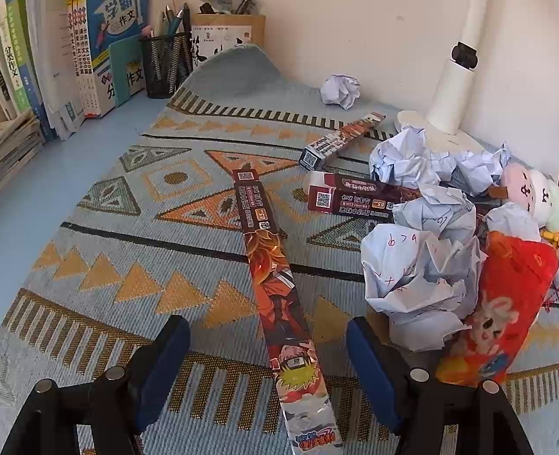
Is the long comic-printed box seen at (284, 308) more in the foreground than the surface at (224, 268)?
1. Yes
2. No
1
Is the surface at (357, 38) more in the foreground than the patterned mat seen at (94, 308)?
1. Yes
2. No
2
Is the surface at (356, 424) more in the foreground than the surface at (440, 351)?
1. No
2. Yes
2
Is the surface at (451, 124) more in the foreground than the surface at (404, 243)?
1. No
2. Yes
1
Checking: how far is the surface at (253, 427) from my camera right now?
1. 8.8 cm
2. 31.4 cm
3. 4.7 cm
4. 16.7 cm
1
